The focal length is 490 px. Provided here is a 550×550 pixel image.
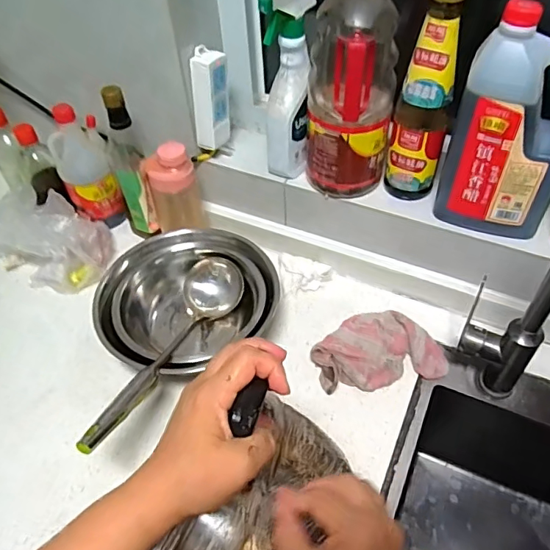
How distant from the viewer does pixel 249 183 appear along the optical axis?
0.783 m

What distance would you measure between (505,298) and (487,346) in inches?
3.85

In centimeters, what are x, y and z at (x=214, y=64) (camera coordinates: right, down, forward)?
(-8.2, -28.6, 68.0)

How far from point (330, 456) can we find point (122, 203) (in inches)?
23.41

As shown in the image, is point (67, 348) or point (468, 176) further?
point (67, 348)

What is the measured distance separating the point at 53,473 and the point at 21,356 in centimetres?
18.7

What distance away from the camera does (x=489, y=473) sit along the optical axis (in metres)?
0.866

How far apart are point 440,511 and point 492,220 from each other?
1.460 ft

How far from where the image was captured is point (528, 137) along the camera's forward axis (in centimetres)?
54.6

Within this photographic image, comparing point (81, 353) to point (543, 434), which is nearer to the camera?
point (81, 353)

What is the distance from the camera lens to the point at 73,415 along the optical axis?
645 millimetres

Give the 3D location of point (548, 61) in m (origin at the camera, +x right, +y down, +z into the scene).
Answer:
(0.292, -0.227, 0.520)

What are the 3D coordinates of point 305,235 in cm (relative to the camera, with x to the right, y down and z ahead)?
(5.0, -6.3, 78.7)

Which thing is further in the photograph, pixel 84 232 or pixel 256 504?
pixel 84 232

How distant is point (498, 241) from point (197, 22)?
533 millimetres

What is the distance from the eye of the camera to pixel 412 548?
2.305 feet

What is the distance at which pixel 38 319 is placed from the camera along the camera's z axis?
2.435 ft

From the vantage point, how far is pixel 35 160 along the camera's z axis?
2.731ft

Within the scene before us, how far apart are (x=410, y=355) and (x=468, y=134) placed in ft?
0.965

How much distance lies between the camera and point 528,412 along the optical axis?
623 mm

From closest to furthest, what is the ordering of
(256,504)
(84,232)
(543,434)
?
(256,504)
(84,232)
(543,434)

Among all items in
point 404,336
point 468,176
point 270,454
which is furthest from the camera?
point 404,336

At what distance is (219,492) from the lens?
0.955 ft
